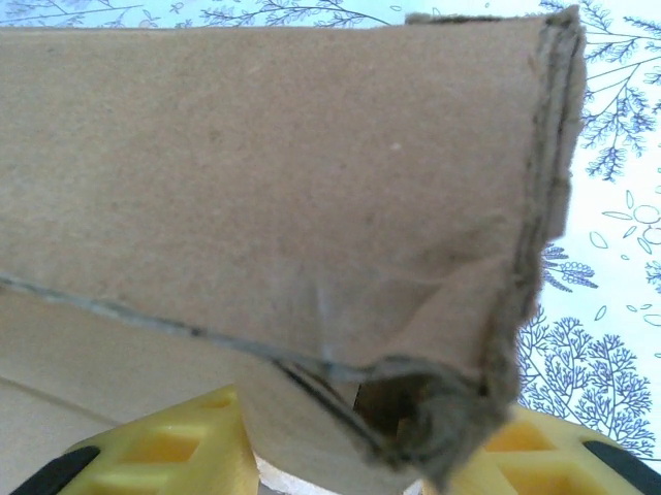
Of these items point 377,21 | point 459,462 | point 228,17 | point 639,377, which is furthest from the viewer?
point 228,17

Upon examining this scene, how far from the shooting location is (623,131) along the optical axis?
0.185 meters

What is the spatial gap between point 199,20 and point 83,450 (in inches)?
11.08

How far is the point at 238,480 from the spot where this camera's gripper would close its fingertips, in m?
0.029

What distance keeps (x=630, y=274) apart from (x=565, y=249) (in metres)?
0.027

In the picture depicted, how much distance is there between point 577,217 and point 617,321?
0.155ft

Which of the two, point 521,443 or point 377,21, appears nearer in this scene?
point 521,443

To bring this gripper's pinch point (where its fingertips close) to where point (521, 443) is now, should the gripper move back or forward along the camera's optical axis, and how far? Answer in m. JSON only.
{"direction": "back", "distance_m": 0.022}

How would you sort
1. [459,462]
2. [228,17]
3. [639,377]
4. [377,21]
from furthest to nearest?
[228,17]
[377,21]
[639,377]
[459,462]

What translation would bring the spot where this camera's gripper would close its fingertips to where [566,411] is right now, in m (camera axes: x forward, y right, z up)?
(0.068, 0.093, -0.031)

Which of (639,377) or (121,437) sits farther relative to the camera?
(639,377)

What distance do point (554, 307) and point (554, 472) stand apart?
130 millimetres

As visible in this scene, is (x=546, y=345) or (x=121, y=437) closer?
(x=121, y=437)

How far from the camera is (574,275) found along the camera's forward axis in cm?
17.4

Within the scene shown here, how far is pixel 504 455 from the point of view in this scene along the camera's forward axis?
0.199ft

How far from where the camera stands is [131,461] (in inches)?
2.41

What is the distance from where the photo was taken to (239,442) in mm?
73

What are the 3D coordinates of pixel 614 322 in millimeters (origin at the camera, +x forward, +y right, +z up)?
(165, 116, -31)

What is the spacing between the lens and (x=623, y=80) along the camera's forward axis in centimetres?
19.1

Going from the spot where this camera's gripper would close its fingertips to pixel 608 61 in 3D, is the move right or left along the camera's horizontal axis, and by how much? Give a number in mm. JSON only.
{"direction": "right", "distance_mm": 133}

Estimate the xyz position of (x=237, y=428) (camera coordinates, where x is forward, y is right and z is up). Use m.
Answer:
(0.072, -0.017, -0.033)

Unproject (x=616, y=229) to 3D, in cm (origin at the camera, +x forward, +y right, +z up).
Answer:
(17.4, 12.3, 0.8)

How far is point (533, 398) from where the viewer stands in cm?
16.5

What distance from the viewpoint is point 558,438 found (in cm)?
6.4

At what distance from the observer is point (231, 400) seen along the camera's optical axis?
8.0 centimetres

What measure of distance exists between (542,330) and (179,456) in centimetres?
15.3
